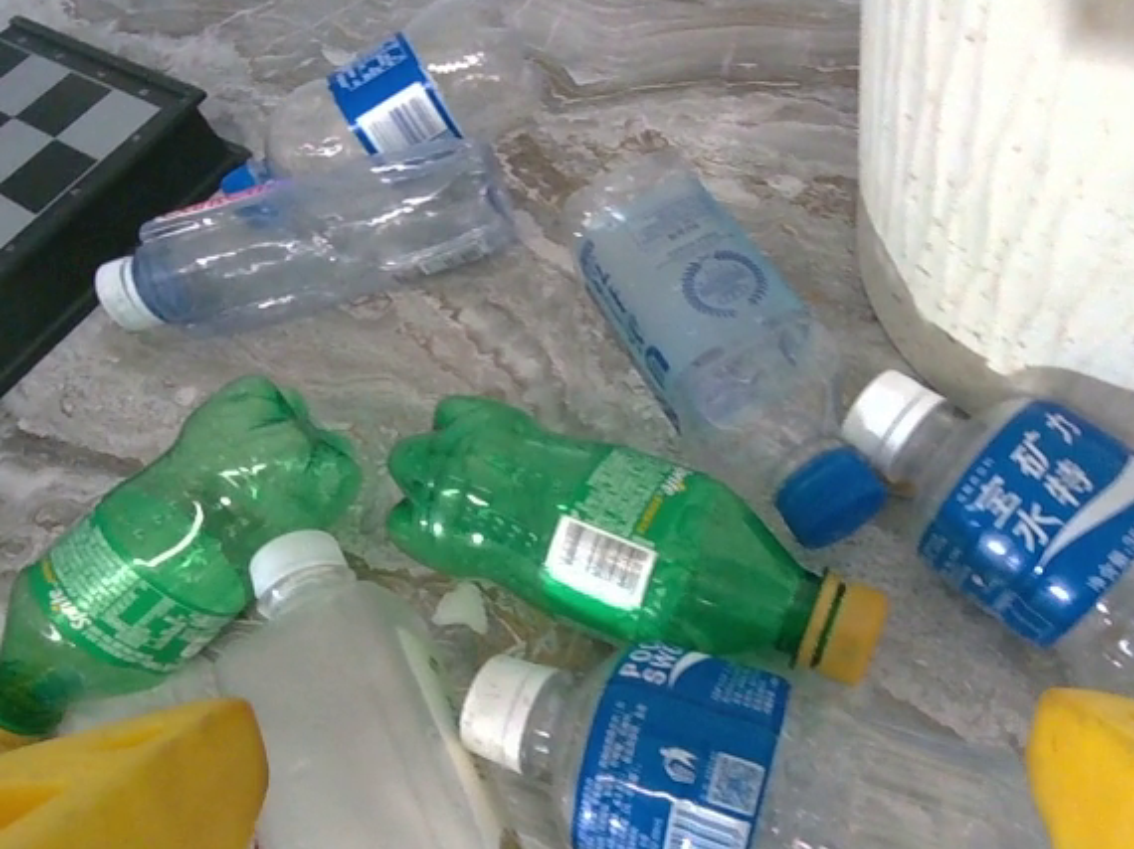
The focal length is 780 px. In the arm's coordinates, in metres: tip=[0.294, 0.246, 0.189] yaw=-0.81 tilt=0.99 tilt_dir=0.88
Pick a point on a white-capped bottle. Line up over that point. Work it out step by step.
White-capped bottle: pixel (727, 788)
Spot straight below the gripper: (729, 813)
Offset right in the picture: about 0.000 m
Offset up in the picture: about 0.006 m
Picture right, in the arm's axes = (cos(yaw), sin(yaw)) = (cos(-0.81), sin(-0.81)) = (0.689, -0.724)
Picture up, in the arm's axes = (-sin(yaw), cos(yaw)) = (0.724, 0.689)
Move = offset right * picture right + offset up * picture up = 0.000 * (0.689, -0.724) + 0.006 * (0.724, 0.689) = (0.004, 0.004) m
Target = tip + move = (0.294, 0.246) + (0.004, 0.004) = (0.298, 0.250) m
Distance to move = sqrt(0.004^2 + 0.004^2) = 0.006 m
Lined up already (within 0.02 m)? 0.006 < 0.02, so yes
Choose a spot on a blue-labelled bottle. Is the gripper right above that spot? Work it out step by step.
Blue-labelled bottle: pixel (737, 358)
Spot straight below the gripper: (729, 813)
Offset right in the picture: about 0.012 m
Offset up in the picture: about 0.133 m
Picture right, in the arm's axes = (cos(yaw), sin(yaw)) = (cos(-0.81), sin(-0.81)) = (0.689, -0.724)
Picture up, in the arm's axes = (-sin(yaw), cos(yaw)) = (0.724, 0.689)
Move = offset right * picture right + offset up * picture up = 0.012 * (0.689, -0.724) + 0.133 * (0.724, 0.689) = (0.105, 0.083) m
Target = tip + move = (0.294, 0.246) + (0.105, 0.083) = (0.399, 0.329) m
Distance to move = sqrt(0.105^2 + 0.083^2) = 0.134 m
Lined up (within 0.02 m)? 0.134 >= 0.02, so no
